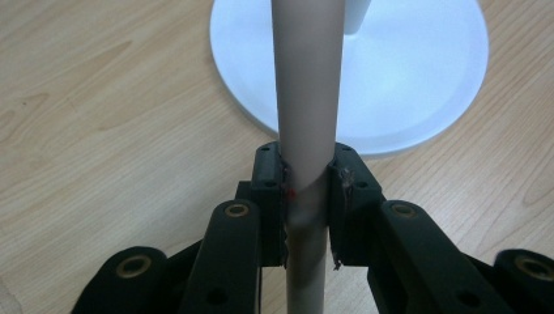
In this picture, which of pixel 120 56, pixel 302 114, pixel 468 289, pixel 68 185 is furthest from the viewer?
pixel 120 56

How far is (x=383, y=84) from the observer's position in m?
0.20

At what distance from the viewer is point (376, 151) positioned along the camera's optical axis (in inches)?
7.39

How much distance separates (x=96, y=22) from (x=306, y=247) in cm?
24.5

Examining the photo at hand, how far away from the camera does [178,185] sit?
191 millimetres

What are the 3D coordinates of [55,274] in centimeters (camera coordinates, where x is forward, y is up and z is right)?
(17.3, -7.2, -13.7)

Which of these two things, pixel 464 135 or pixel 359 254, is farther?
pixel 464 135

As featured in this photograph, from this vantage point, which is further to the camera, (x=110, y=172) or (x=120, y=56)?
(x=120, y=56)

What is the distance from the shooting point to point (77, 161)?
0.637ft

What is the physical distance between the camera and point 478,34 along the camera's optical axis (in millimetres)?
216

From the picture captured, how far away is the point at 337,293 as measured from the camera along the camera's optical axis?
0.17 m

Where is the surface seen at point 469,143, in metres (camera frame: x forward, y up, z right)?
(0.200, 0.010, 0.137)

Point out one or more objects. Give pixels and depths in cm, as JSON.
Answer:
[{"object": "rod", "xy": [307, 118], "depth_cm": 7.6}]

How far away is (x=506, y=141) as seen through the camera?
200 mm

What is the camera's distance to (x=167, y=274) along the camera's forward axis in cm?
6.0

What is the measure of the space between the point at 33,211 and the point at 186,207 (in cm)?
10.0

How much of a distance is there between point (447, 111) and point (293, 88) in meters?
0.17

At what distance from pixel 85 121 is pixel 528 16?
35.7 centimetres
